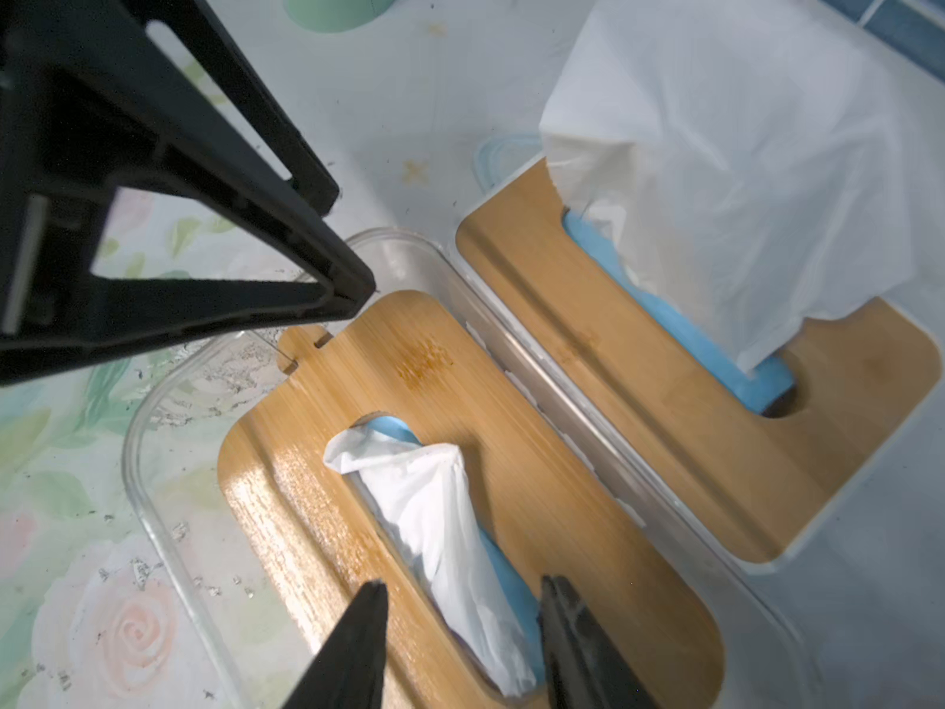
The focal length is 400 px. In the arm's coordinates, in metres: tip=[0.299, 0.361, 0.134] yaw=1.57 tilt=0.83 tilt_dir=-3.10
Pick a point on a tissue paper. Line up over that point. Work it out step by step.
Tissue paper: pixel (420, 509)
Spot straight below the gripper: (462, 577)
Gap right in the image ≈ -0.015 m
Gap up in the image ≈ 0.020 m
Image right, in the arm's axes = (cos(yaw), sin(yaw)) = (cos(1.57), sin(1.57)) = (0.001, 1.000)
Image up, in the arm's axes = (-sin(yaw), cos(yaw)) = (-1.000, 0.001)
Move = gap right × image right + gap up × image up = -0.015 × (0.001, 1.000) + 0.020 × (-1.000, 0.001) = (-0.020, -0.015) m
New position = tip + move = (0.299, 0.361) + (-0.020, -0.015) = (0.279, 0.346) m
Distance to move = √((-0.020)² + (-0.015)²) = 0.025 m
Lined up before moving (within 0.02 m)? 0.025 ≥ 0.02, so no
